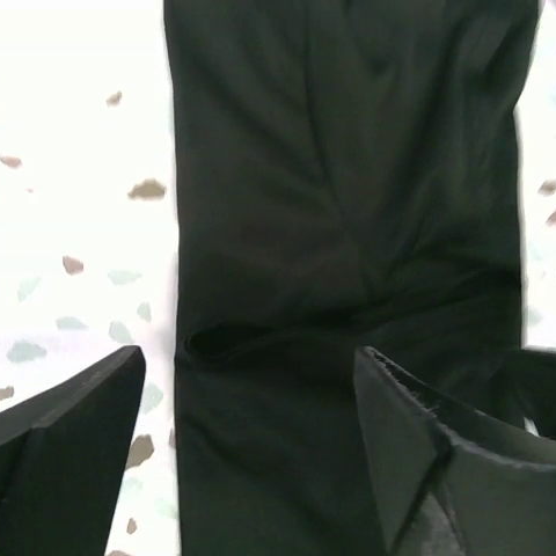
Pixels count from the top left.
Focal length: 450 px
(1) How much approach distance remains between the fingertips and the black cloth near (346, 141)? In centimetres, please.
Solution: 13.4 centimetres
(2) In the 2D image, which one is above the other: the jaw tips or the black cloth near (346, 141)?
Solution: The black cloth near (346, 141)
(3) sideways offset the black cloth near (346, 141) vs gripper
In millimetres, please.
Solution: Right 48 millimetres
